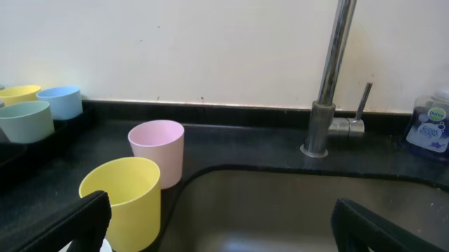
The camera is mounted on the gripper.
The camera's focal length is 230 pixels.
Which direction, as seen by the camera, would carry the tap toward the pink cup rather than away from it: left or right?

left

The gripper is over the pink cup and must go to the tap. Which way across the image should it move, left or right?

right

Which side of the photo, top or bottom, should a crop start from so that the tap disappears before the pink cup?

top

